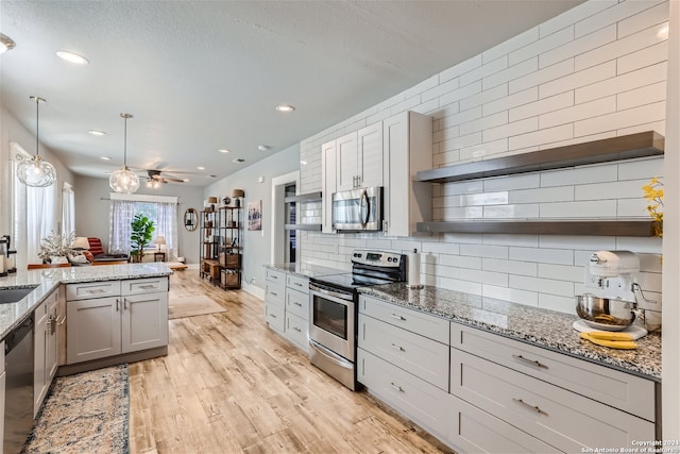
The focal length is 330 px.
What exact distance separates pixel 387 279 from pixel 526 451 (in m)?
1.57

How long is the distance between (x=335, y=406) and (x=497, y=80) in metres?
2.65

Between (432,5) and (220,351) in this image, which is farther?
(220,351)

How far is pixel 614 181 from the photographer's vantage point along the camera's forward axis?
5.62 feet

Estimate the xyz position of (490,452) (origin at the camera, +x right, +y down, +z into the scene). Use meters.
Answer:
(0.78, 1.18, 1.70)

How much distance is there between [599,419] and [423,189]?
5.75 feet

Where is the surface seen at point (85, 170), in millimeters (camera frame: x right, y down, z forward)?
(-5867, -1298, 7520)

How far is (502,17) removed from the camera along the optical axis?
196cm

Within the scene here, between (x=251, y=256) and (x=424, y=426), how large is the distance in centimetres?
509

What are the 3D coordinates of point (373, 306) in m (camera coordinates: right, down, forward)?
(0.26, 0.61, 2.49)

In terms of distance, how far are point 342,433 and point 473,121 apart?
2.37 metres

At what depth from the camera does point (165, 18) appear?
1.95 m

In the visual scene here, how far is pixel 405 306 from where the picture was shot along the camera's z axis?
220 centimetres

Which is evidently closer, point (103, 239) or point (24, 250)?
point (24, 250)

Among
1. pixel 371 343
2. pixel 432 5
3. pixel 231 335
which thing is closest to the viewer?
pixel 432 5

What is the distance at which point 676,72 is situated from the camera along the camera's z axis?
101 centimetres

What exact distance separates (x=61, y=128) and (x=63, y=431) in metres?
3.68

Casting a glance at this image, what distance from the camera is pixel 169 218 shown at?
1000 cm

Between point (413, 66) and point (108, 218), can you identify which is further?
point (108, 218)

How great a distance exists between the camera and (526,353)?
5.08ft

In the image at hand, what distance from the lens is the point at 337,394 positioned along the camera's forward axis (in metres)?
2.65

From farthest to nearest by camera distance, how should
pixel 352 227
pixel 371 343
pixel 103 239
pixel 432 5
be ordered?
1. pixel 103 239
2. pixel 352 227
3. pixel 371 343
4. pixel 432 5

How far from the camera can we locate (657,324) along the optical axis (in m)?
1.54
